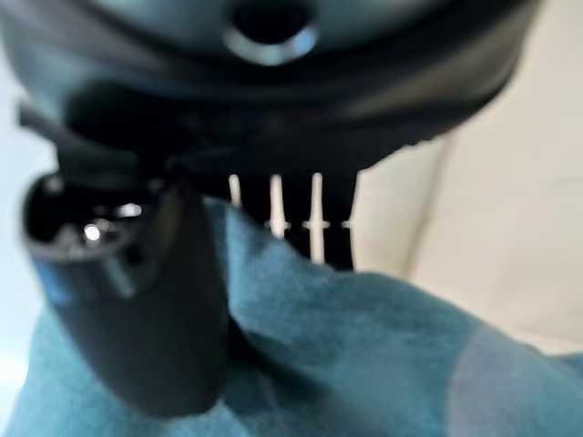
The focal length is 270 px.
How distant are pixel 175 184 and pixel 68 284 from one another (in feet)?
0.125

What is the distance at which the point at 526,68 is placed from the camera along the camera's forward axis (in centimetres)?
49.8

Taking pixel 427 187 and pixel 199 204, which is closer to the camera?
pixel 199 204

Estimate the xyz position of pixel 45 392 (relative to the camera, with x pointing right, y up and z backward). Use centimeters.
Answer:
(-8.6, -5.8, -9.4)

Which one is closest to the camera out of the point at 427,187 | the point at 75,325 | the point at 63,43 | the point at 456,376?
the point at 63,43

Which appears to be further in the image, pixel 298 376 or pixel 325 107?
pixel 298 376

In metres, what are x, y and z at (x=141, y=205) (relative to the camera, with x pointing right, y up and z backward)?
(-0.037, 0.005, -0.069)

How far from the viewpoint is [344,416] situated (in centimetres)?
9.6

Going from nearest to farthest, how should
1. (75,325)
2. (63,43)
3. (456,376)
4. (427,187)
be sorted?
(63,43) → (75,325) → (456,376) → (427,187)

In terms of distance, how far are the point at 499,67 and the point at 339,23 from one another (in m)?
0.040

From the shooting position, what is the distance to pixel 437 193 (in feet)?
1.835

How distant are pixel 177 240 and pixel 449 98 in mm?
77

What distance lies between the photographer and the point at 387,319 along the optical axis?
109 mm

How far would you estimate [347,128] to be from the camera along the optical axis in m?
0.069

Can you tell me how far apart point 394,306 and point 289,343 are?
0.045 meters

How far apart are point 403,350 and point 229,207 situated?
0.090 m

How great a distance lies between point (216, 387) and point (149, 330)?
41 millimetres

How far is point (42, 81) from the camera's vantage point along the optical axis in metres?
0.059

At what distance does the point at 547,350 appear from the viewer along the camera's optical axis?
0.293 metres

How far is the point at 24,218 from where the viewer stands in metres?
0.072

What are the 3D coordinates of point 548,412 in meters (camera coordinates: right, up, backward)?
(0.085, -0.061, -0.086)

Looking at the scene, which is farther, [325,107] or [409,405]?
[409,405]

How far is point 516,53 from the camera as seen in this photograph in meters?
0.062
